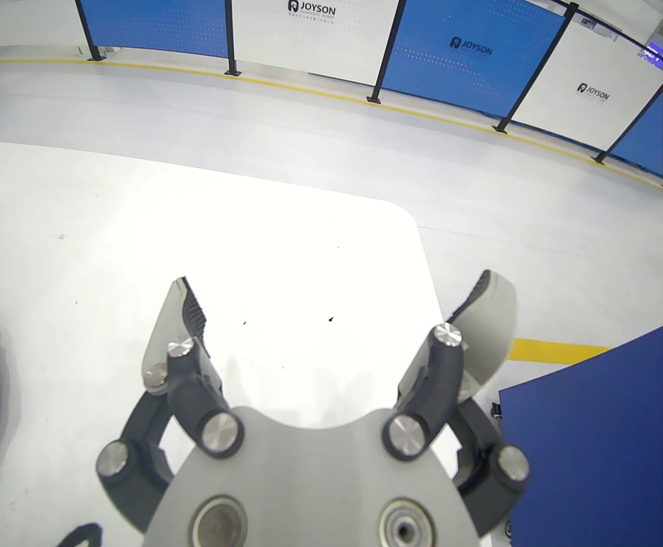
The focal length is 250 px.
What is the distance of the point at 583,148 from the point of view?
2.684 metres

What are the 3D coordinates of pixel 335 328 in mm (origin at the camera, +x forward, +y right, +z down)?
(275, 15, 71)

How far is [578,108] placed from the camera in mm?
2261

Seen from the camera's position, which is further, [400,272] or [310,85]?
[310,85]

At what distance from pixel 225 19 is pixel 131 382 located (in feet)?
9.480

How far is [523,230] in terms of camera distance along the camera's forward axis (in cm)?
154.8

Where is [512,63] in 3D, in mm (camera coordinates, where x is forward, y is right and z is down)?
(2040, 1732, -1816)

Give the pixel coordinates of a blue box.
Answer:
(585, 441)

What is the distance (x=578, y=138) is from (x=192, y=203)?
3.976 metres

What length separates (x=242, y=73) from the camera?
2.299m

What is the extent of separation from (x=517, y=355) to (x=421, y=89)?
7.977 feet

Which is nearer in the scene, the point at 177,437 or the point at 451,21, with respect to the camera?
the point at 177,437

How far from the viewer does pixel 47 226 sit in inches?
11.61

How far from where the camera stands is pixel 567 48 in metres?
1.897

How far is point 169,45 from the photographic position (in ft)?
7.013

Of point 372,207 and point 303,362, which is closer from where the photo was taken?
point 303,362

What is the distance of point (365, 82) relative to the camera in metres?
2.284

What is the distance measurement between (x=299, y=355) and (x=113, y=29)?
340.9 cm
